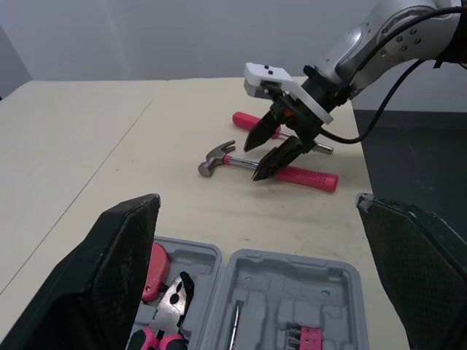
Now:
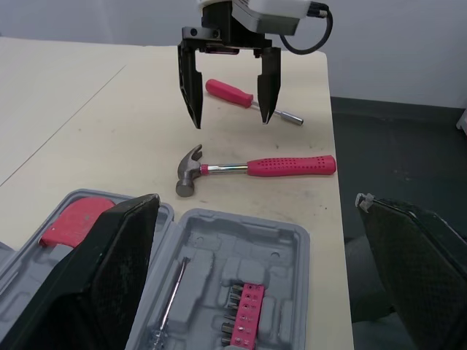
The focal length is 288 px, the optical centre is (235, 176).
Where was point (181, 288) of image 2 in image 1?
[239, 333]
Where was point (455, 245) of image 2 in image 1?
on the gripper
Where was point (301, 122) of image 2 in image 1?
[331, 150]
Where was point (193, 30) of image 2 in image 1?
moved
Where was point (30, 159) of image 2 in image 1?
[73, 202]
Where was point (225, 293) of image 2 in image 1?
[282, 337]
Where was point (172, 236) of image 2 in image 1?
[223, 279]
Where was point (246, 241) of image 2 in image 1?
[295, 280]
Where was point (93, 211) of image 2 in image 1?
hidden
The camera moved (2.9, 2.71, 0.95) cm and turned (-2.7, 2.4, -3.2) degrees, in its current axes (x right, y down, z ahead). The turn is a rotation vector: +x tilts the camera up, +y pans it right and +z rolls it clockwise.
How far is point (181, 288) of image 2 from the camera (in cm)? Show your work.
Same point in image 1: (239, 333)
Lens distortion: small
Without the rotation = (239, 333) rotated by (2.7, -2.4, 3.2) degrees = (219, 316)
Disparity in x = 219 - 181 = 38 px
Pixels from centre = 219 - 235 = -16 px
Depth = (focal length · move right - pixels from centre · move ahead) / disparity = (288 · 2.9 - (-16) · 0.95) / 38 = (835.2 - (-15.2)) / 38 = 850.4 / 38 = 22.4 cm
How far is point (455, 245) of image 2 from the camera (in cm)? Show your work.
Same point in image 1: it moves with the camera, so can't triangulate
Depth ≈ 6.2 cm
